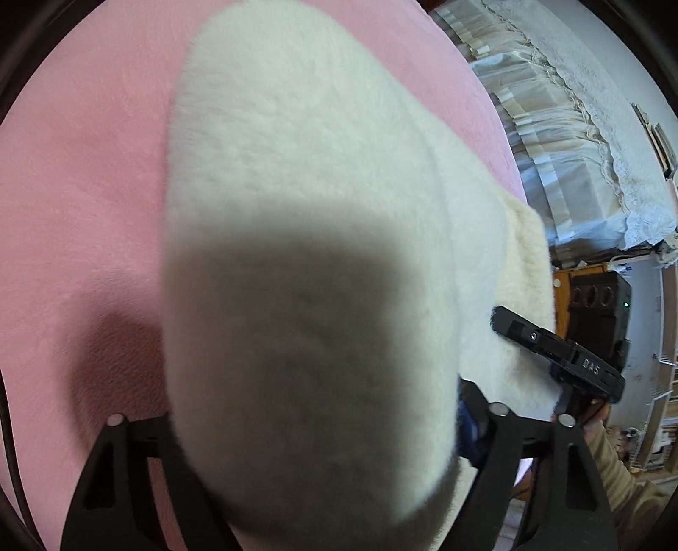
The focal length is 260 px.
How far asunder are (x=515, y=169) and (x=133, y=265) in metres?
0.489

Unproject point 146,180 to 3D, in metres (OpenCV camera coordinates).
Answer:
(-0.069, -0.039, 0.069)

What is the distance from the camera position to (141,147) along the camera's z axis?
66 mm

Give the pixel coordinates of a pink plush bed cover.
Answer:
(85, 204)

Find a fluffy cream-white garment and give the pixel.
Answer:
(305, 237)

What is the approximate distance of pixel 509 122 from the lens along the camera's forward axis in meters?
0.705

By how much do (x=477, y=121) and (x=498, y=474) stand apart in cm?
38.6

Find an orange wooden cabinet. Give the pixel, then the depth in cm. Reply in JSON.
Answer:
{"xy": [562, 293], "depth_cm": 77.0}

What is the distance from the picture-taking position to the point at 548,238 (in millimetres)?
716

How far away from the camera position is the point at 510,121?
2.285 ft

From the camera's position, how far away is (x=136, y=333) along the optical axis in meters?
0.066

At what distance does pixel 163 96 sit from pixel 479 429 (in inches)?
6.87

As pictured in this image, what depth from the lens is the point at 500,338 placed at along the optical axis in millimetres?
179

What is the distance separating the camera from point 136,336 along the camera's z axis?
0.066 m

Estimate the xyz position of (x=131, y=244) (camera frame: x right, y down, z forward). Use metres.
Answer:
(-0.070, -0.015, 0.067)

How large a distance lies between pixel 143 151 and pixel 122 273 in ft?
0.152

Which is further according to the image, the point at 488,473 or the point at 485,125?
the point at 485,125

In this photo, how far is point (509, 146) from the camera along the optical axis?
1.120 feet
